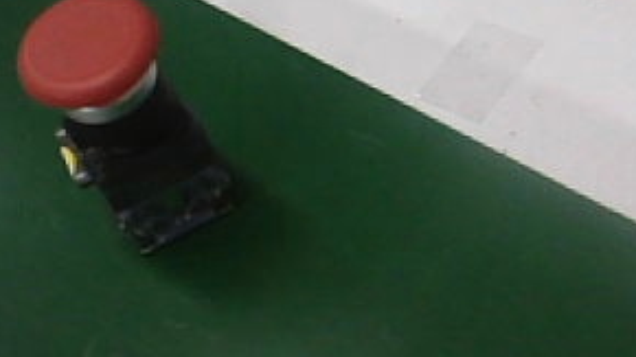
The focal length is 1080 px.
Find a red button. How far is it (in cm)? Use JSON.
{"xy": [86, 53], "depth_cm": 27.3}
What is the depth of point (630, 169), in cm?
38.5
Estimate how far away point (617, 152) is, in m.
0.390
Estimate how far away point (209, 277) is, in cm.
31.6
